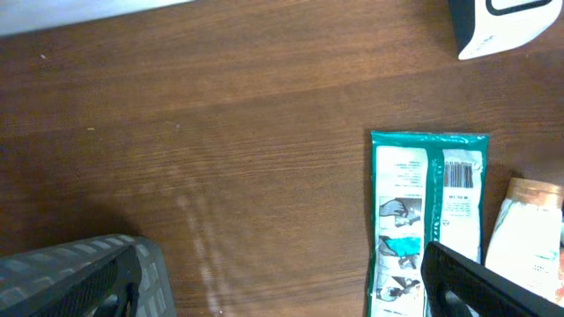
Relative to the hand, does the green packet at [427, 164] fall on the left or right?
Right.
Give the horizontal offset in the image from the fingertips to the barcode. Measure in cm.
21.1 centimetres to the right.
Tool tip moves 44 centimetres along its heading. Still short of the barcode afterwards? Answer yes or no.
No.
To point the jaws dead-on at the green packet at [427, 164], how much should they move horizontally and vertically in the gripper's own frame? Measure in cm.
17.6 centimetres to the right, 8.6 centimetres down.
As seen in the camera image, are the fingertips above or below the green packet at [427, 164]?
Below.
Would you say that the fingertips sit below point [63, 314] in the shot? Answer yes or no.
No.
